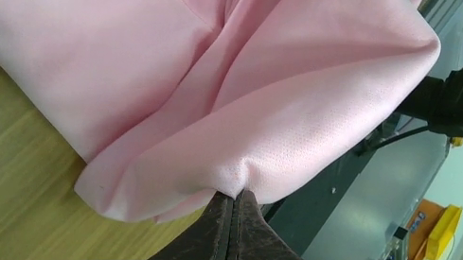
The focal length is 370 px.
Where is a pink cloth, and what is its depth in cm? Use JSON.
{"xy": [203, 63], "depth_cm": 23.6}
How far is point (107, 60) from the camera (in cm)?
20.0
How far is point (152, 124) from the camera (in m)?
0.224
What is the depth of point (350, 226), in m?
0.630
